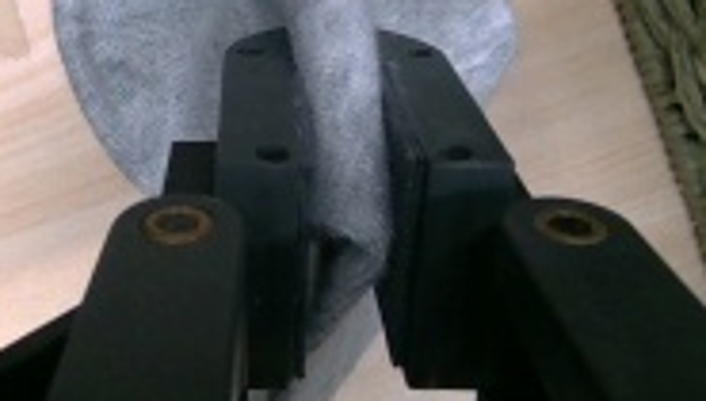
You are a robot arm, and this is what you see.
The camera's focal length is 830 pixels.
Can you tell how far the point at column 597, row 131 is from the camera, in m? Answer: 0.203
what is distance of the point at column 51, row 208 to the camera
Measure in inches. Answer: 7.5
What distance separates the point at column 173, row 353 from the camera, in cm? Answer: 6.1
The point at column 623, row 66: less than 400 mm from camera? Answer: Yep.
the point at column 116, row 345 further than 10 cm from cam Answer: Nope.
